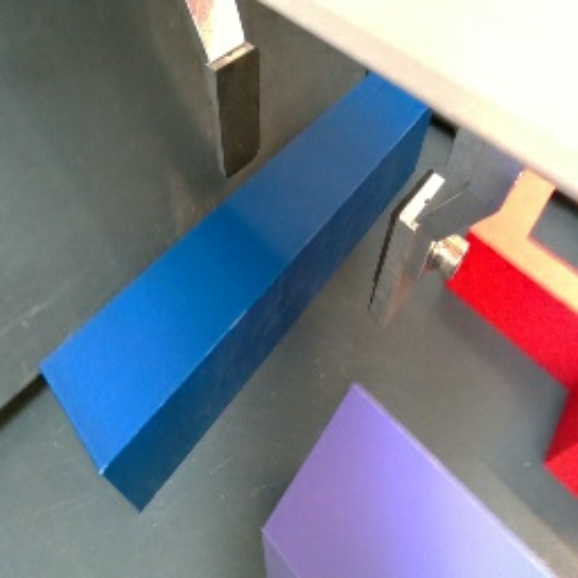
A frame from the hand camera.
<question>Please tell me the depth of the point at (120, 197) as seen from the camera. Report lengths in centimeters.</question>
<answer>Roughly 15.4 centimeters.</answer>
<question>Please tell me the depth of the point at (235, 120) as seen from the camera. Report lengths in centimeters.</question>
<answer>Roughly 14.9 centimeters.</answer>
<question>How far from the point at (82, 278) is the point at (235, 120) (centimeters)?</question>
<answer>Roughly 8.1 centimeters.</answer>
